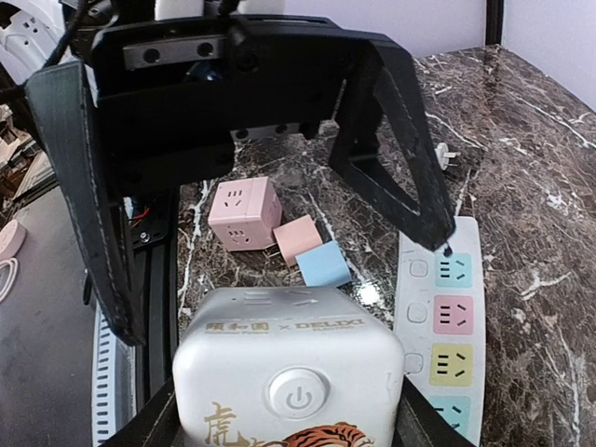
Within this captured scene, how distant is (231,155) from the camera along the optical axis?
0.438 feet

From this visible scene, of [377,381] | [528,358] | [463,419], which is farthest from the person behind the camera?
[528,358]

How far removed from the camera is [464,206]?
12.60 inches

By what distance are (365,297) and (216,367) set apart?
24.8cm

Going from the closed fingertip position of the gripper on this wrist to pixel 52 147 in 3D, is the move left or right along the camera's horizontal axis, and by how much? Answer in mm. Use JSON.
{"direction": "left", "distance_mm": 60}

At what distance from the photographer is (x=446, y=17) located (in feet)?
1.720

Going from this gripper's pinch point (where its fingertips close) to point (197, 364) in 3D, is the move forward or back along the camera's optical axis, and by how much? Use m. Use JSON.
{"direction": "back", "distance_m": 0.030}

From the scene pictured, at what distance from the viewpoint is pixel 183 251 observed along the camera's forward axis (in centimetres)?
38.5

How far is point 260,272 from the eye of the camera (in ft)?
1.112

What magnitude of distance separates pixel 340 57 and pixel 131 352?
346mm

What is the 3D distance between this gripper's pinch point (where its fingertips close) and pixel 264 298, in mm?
31

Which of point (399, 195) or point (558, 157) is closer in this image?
point (399, 195)

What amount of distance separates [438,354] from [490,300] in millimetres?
88

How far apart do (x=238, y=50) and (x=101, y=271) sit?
8.1 cm

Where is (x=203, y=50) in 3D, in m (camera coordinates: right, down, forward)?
(-0.031, -0.063, 0.102)

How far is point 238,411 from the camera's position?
0.063 metres

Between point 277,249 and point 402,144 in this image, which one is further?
point 277,249

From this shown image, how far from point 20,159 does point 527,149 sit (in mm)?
1356

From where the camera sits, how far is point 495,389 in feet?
0.672

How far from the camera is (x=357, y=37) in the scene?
0.106 metres

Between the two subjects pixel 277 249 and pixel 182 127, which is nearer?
pixel 182 127

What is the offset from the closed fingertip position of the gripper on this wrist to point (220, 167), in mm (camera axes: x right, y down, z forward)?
(-30, -77, 42)

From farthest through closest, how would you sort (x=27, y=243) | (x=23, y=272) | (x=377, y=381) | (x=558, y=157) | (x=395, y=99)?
(x=27, y=243), (x=23, y=272), (x=558, y=157), (x=395, y=99), (x=377, y=381)

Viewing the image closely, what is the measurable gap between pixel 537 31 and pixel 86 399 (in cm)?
95.4

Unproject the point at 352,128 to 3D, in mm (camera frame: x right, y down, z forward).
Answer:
(27, -41, 131)

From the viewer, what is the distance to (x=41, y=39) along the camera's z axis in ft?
0.806

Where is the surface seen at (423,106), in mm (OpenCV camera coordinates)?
(47, -42, 101)
